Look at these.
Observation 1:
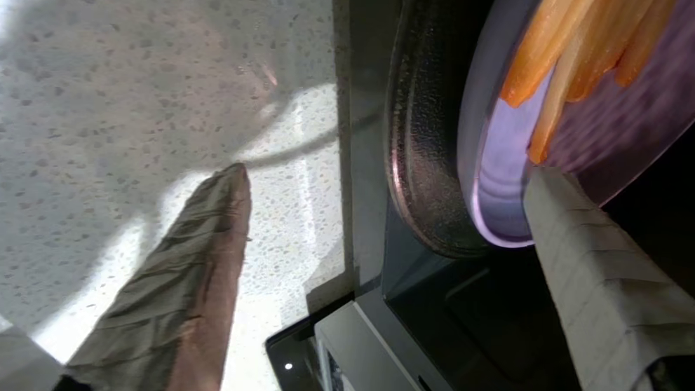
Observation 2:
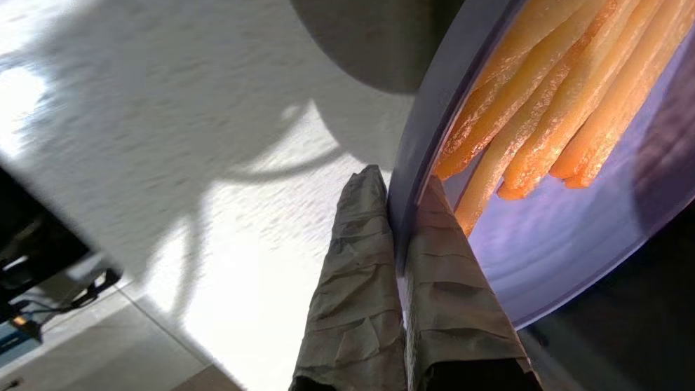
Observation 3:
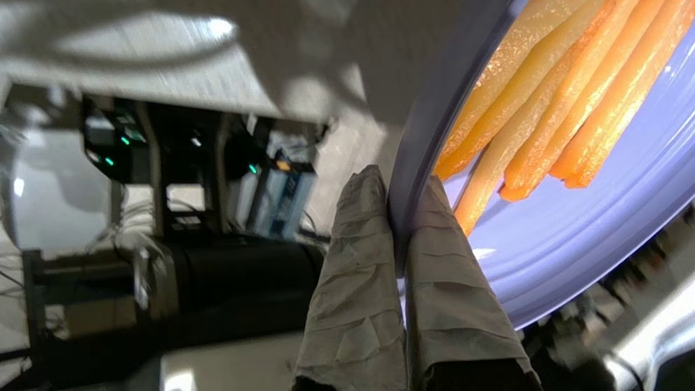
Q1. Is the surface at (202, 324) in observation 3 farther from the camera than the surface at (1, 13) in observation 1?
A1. Yes.

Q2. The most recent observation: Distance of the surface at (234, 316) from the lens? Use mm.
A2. Approx. 383 mm.

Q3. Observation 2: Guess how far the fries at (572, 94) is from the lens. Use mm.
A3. Approx. 150 mm.

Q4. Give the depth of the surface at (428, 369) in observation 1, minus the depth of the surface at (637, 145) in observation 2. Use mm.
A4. 34 mm.

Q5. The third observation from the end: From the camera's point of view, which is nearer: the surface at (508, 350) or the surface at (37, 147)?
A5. The surface at (37, 147).

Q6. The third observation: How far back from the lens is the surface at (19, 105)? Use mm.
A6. Approx. 714 mm.

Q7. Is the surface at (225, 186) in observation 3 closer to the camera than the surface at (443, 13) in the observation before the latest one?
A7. No.

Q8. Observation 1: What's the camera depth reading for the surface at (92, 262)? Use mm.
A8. Approx. 209 mm.

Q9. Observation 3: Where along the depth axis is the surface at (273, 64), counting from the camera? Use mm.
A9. Approx. 182 mm.

